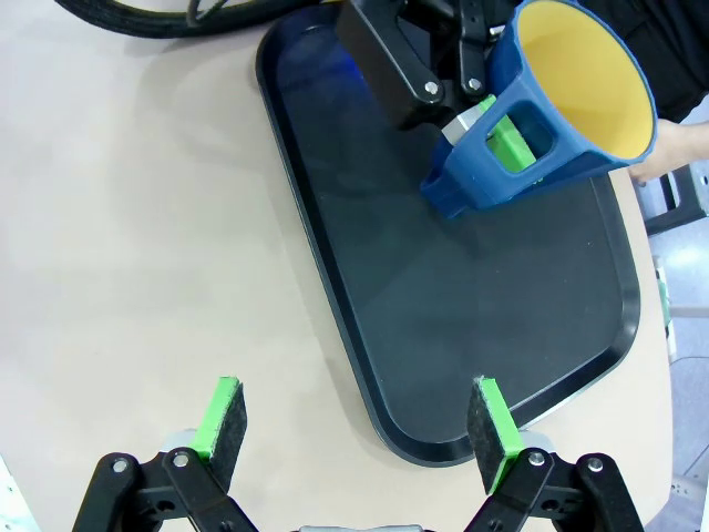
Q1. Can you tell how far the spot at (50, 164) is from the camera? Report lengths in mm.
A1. 214 mm

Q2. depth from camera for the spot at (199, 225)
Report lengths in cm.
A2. 23.8 cm

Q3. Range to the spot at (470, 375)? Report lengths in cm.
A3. 26.7 cm

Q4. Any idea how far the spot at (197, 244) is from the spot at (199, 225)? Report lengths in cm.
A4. 1.2 cm

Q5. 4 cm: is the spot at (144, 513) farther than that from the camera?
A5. yep

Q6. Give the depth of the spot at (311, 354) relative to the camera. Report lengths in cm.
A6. 24.9 cm

